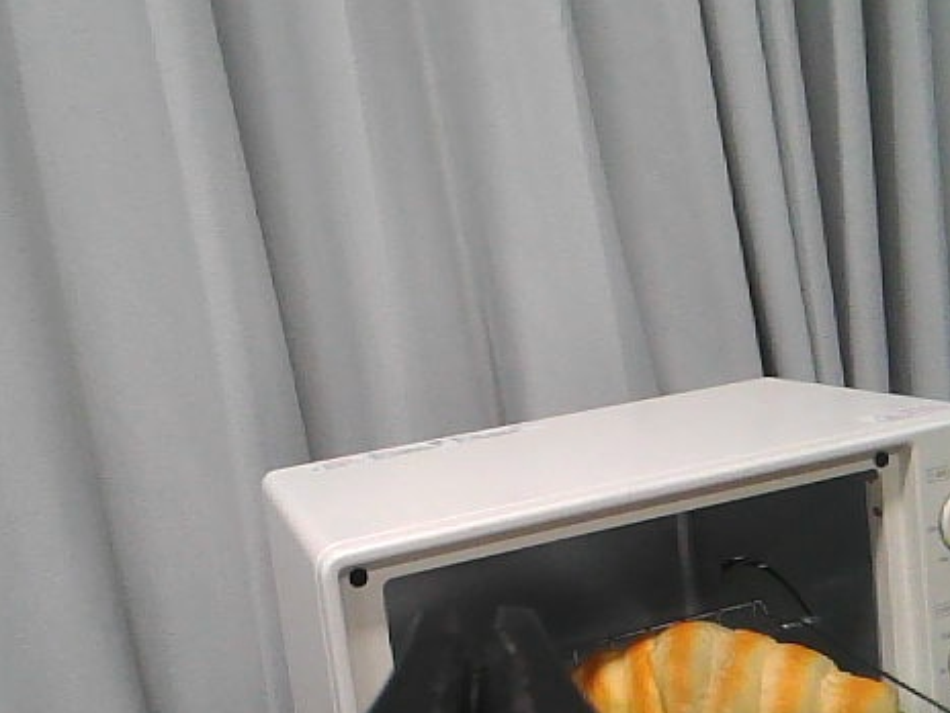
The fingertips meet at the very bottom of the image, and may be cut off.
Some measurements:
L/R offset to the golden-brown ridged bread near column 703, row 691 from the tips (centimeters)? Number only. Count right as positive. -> 10.7
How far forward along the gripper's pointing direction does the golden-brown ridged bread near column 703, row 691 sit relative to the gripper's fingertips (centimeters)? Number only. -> 27.9
